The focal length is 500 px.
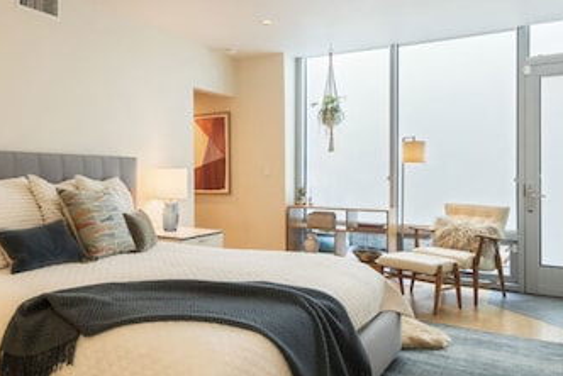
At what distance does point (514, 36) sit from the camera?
5.71 m

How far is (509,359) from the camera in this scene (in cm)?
364

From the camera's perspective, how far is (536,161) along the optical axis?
5.63 m

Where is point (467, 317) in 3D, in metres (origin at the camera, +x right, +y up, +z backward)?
(1.52, -1.10, -4.70)

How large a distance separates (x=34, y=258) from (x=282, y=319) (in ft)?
4.89

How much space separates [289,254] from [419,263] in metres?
1.76

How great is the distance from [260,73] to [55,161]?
3.38 m

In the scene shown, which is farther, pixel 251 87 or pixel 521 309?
pixel 251 87

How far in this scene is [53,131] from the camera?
12.1 feet

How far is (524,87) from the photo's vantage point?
18.5 feet

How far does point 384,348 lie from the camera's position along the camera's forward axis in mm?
3034

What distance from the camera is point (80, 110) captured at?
396 centimetres

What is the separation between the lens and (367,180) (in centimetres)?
642

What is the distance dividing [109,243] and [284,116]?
3592mm

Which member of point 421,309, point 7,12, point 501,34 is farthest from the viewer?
point 501,34

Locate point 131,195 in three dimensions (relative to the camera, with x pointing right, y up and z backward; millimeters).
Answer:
(-1351, -69, -4296)

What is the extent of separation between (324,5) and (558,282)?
11.8ft

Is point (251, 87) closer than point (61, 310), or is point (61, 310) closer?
point (61, 310)

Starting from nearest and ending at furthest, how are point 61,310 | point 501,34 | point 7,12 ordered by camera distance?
point 61,310
point 7,12
point 501,34

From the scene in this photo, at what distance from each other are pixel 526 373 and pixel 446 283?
2.31m

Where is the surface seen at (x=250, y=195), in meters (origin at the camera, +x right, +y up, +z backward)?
(-0.44, -0.09, -6.45)

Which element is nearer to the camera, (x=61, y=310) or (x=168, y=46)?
(x=61, y=310)

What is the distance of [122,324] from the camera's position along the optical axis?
1.78 m
